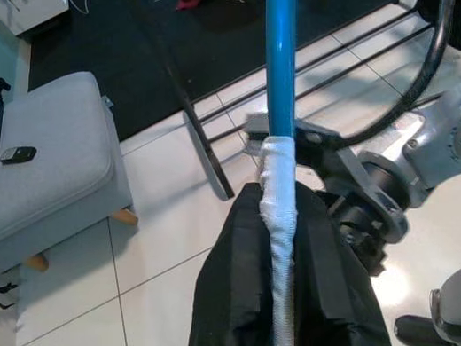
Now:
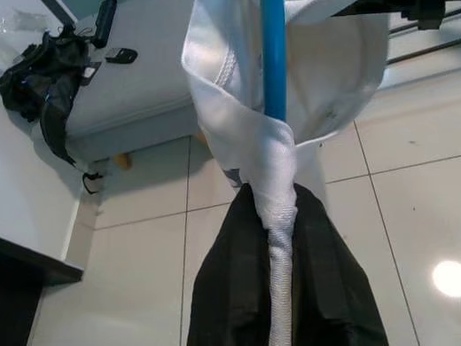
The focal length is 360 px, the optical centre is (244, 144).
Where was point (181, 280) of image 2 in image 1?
out of view
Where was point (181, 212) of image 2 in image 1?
[113, 298]
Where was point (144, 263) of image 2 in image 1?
out of view
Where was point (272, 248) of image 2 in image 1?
moved
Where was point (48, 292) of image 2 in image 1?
out of view
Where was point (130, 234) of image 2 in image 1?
[60, 340]
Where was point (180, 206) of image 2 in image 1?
[111, 292]
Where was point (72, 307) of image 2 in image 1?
out of view
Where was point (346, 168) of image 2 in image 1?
hidden
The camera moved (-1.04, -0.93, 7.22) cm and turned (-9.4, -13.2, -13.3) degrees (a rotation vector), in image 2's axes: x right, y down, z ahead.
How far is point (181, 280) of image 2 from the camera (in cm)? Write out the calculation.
In image 1: out of view, so can't triangulate
Estimated depth ≈ 96.1 cm
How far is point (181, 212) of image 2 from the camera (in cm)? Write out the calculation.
In image 1: (113, 298)
Lens distortion: small
Corrected for the turn = (113, 298) rotated by (9.4, 13.2, 13.3) degrees = (183, 204)
Parallax in y = 204 − 212 = -8 px, too small to triangulate
Estimated depth ≈ 108.7 cm
